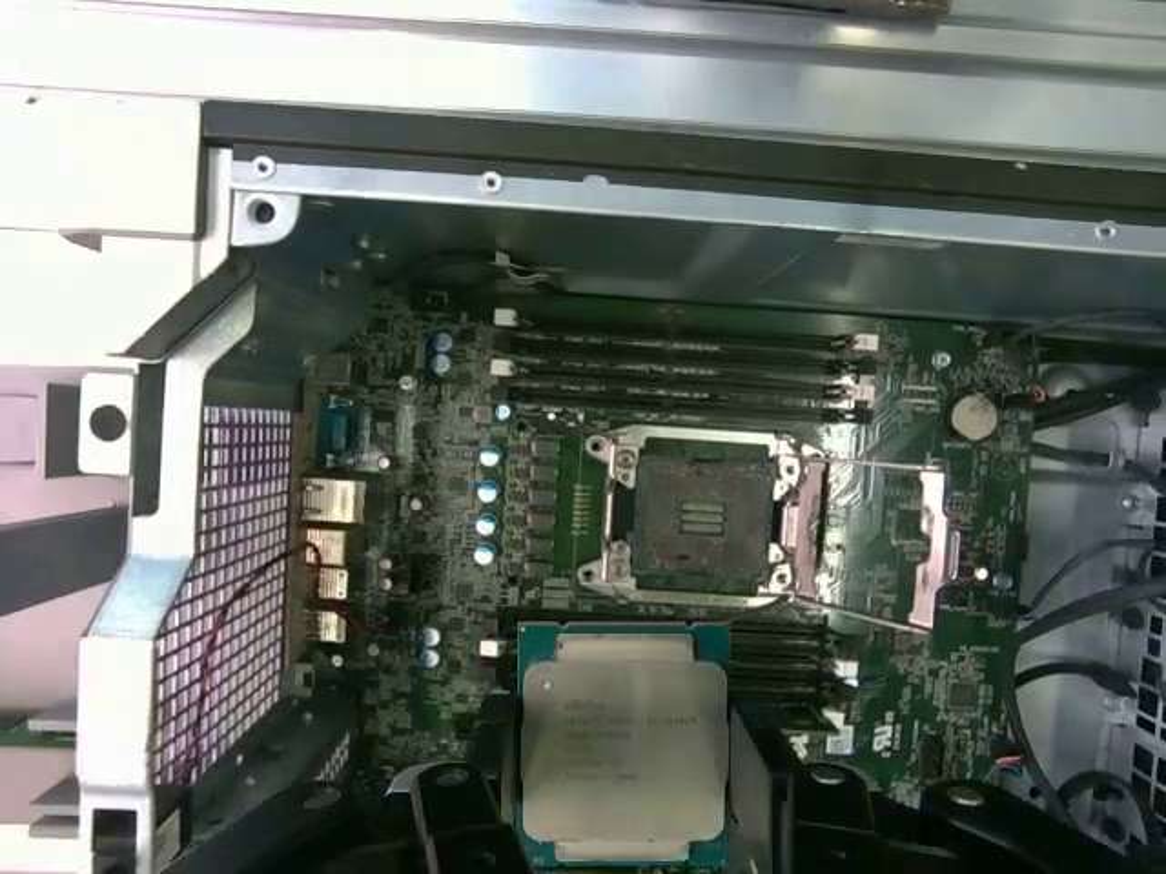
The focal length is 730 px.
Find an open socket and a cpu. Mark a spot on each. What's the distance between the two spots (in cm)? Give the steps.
Open socket: at (702, 514), depth ≈ 31.0 cm
Cpu: at (620, 745), depth ≈ 15.1 cm
Difference across the image ≈ 5.5 cm
Depth difference = 31.0 − 15.1 = 15.9 cm
Total distance = √(difference across the image² + depth difference²) = √(5.5² + 15.9²) = 16.8 cm
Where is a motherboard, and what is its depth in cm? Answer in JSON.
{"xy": [423, 534], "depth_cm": 31.2}
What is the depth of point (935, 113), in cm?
32.9
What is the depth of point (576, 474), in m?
0.31
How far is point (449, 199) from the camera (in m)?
0.16
